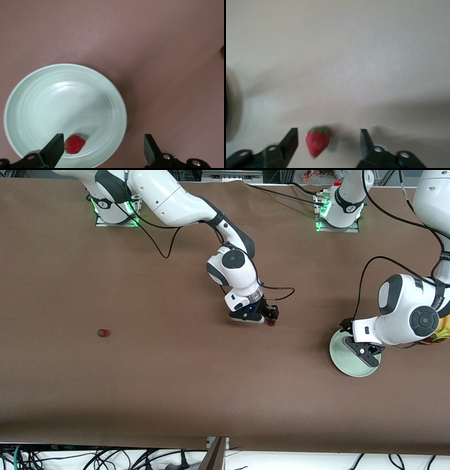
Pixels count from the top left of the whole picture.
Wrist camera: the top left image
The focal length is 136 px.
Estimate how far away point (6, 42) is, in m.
0.22
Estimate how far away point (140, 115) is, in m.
0.27
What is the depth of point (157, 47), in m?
0.25
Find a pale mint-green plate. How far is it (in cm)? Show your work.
Location: (62, 101)
Endpoints: (3, 115), (126, 115)
Size in the image = 126 - 3 = 123 px
True size ≈ 20.0 cm
Distance from the camera = focal length · true size / size in the image = 136 · 20.0 / 123 = 22.1 cm
